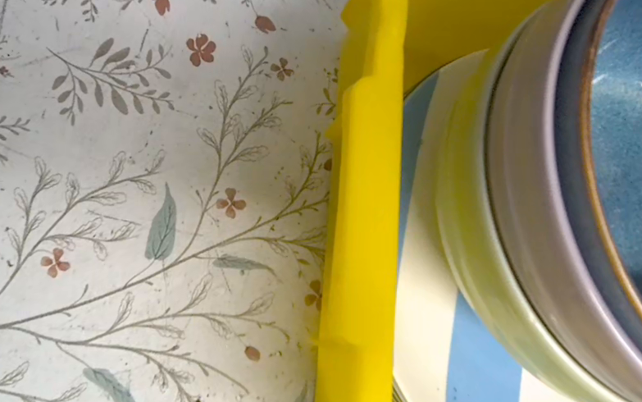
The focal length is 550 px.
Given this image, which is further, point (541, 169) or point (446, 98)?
point (446, 98)

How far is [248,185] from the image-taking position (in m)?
0.28

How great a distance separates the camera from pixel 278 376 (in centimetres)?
27.4

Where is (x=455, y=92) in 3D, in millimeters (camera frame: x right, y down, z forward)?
(64, -50, 271)

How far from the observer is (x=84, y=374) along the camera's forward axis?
0.25 m

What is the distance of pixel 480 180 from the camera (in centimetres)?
19.1

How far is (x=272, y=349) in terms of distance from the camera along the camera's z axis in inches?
10.84

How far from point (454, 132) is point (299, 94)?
0.11 m

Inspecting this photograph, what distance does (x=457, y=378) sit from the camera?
0.825 feet

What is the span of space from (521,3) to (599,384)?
16.0cm

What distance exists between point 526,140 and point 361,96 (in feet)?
0.20

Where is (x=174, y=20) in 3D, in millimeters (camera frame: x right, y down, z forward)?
(-80, -92, 286)

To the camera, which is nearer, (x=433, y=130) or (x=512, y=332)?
(x=512, y=332)

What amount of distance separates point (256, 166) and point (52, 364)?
12.9 cm

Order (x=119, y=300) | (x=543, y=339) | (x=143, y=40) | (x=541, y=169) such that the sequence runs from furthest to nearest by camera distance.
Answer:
(x=143, y=40)
(x=119, y=300)
(x=543, y=339)
(x=541, y=169)

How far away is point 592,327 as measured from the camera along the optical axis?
16.3 cm

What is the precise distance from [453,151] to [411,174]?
0.05 meters

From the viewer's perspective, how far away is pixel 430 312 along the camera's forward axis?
0.25 metres

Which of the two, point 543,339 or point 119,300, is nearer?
point 543,339

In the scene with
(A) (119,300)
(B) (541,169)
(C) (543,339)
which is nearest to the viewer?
(B) (541,169)

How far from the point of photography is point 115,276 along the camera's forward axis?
25.8 centimetres

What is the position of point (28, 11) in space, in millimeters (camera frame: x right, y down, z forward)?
(-150, -91, 263)

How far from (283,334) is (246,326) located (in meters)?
0.02
